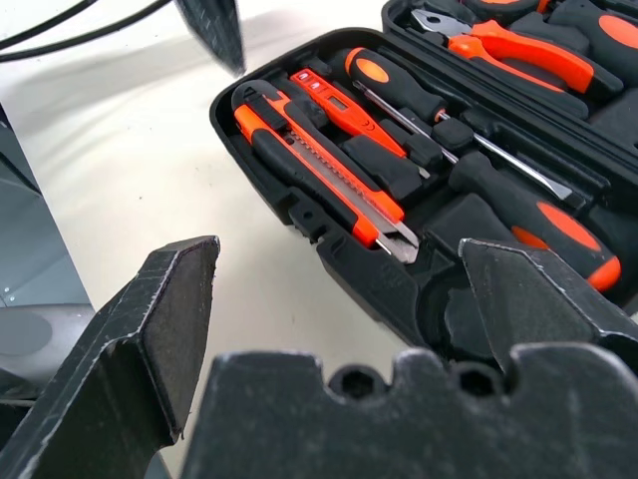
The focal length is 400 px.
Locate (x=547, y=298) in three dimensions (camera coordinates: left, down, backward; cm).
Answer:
(-4.0, 1.1, -6.8)

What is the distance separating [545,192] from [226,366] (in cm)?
20.6

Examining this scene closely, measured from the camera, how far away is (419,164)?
0.219 metres

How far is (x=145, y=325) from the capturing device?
6.0 cm

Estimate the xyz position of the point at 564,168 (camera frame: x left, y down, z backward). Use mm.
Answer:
(-132, -36, -207)

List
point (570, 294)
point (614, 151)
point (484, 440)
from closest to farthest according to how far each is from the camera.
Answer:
point (484, 440), point (570, 294), point (614, 151)

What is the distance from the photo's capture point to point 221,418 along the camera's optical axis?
0.043m

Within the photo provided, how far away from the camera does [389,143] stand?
0.752 ft

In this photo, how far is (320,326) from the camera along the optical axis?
0.639ft

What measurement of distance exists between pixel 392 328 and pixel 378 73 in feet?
0.565

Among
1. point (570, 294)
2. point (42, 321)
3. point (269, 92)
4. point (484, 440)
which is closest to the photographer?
point (484, 440)

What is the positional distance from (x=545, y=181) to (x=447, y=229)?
63 mm

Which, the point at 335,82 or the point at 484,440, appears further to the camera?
the point at 335,82

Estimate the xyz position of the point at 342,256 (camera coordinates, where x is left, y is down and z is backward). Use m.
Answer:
(-0.013, 0.010, -0.188)

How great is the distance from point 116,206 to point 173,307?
21.2 cm

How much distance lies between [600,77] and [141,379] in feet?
0.943

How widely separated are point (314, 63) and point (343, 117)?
6.0 cm

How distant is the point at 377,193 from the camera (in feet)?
0.680

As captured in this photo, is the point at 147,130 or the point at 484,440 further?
the point at 147,130

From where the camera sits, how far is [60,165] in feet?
0.919

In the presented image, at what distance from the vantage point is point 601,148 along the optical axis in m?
0.203

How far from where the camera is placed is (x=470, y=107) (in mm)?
237

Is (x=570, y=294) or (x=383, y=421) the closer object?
(x=383, y=421)
